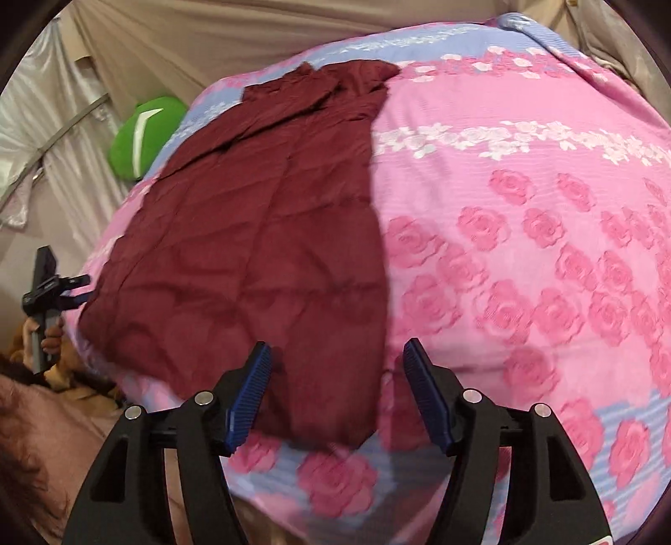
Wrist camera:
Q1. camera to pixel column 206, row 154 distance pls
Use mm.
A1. approx. 363 millimetres

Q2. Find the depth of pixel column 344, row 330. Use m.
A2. approx. 0.131 metres

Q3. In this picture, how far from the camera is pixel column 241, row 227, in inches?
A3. approx. 8.2 inches

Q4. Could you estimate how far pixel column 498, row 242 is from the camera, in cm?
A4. approx. 13.8 centimetres

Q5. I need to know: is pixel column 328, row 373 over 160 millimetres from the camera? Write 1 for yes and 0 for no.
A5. 0

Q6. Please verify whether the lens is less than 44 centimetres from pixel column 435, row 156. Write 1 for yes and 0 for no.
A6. 1

